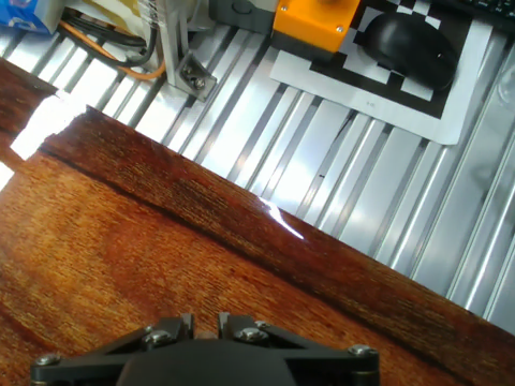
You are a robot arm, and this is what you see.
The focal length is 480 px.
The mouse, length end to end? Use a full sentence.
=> At its longest, the mouse measures roughly 10.1 cm.
